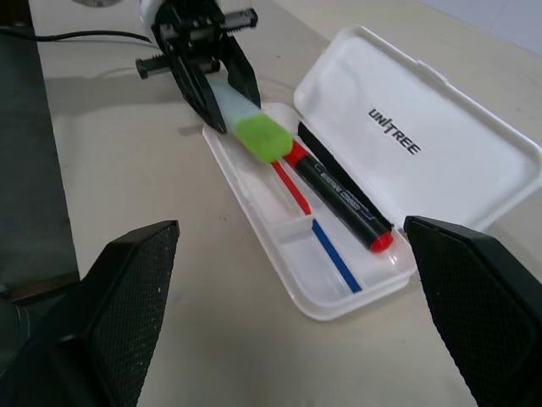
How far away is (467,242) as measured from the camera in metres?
0.074

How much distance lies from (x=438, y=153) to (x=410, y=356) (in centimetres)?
12.7

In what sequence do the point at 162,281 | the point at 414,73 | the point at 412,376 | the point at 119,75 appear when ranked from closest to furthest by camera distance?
1. the point at 162,281
2. the point at 412,376
3. the point at 414,73
4. the point at 119,75

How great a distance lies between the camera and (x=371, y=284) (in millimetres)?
212

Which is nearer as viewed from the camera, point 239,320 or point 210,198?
point 239,320

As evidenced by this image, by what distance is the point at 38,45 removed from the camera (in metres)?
0.368

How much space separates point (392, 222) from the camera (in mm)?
230

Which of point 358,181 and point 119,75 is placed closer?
point 358,181

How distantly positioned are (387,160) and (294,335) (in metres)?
0.141

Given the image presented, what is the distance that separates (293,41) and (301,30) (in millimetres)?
45

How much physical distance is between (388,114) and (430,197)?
0.226 ft

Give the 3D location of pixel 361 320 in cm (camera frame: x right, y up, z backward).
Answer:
(5.5, -6.9, -19.4)

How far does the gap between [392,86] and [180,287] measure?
0.666 ft

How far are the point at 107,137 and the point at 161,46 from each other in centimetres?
8.7

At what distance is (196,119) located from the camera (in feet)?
1.006

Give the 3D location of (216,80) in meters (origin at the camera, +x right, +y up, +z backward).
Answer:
(-0.046, 0.111, -0.302)

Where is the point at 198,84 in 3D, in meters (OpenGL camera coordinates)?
(-0.053, 0.092, -0.260)

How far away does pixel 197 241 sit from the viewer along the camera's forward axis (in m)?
0.218

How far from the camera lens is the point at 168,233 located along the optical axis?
0.308ft

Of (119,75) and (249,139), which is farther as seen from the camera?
(119,75)

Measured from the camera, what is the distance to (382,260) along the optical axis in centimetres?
22.6

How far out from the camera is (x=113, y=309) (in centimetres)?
6.1

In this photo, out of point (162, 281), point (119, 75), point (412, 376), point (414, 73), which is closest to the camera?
point (162, 281)
